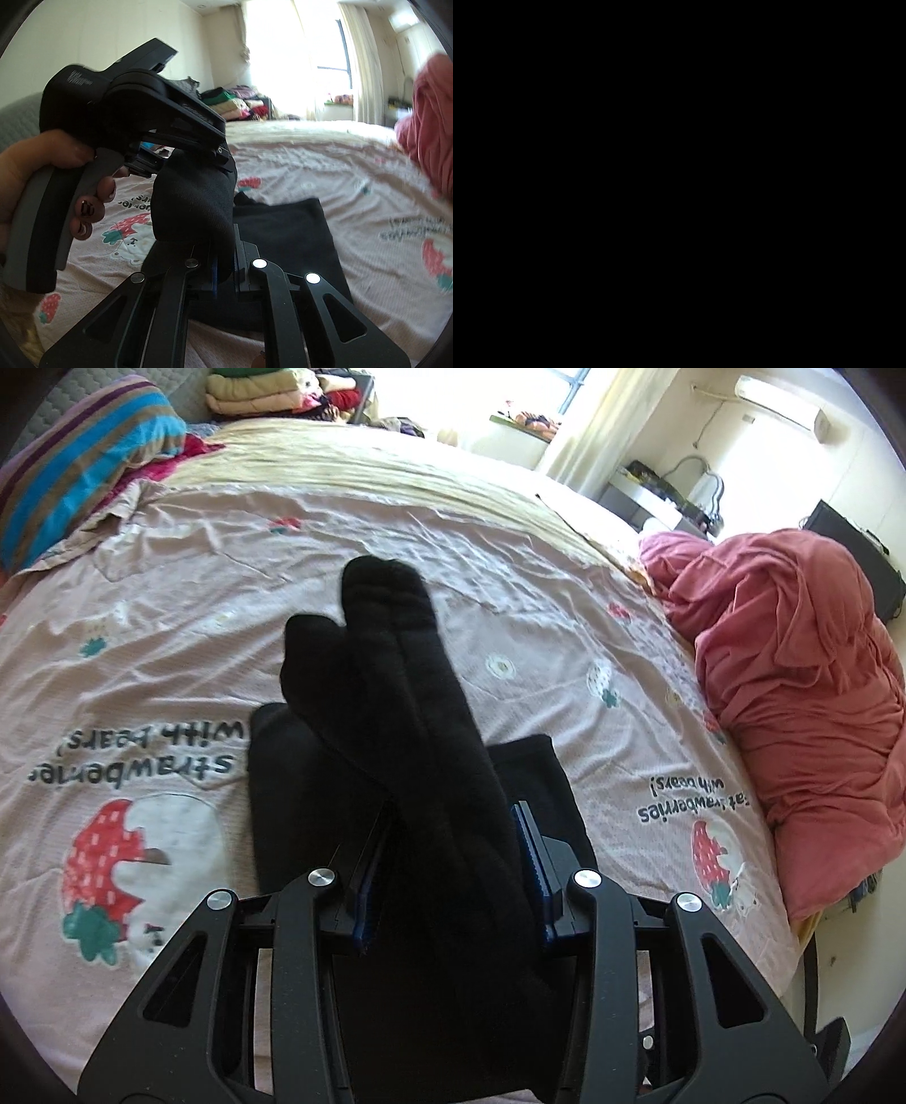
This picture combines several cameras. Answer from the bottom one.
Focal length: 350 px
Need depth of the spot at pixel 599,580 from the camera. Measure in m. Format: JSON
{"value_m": 0.589}
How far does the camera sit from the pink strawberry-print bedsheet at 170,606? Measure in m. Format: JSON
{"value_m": 0.249}
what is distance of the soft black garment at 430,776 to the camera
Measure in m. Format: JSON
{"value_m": 0.096}
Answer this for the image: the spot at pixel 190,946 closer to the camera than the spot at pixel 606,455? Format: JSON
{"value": true}
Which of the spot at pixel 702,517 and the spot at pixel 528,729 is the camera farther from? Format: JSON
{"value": "spot at pixel 702,517"}
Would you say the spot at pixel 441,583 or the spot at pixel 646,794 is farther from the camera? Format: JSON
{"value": "spot at pixel 441,583"}
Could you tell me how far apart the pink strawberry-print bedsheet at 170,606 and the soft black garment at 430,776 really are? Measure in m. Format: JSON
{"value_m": 0.347}
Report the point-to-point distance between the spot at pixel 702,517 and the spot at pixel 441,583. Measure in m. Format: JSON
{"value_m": 2.609}
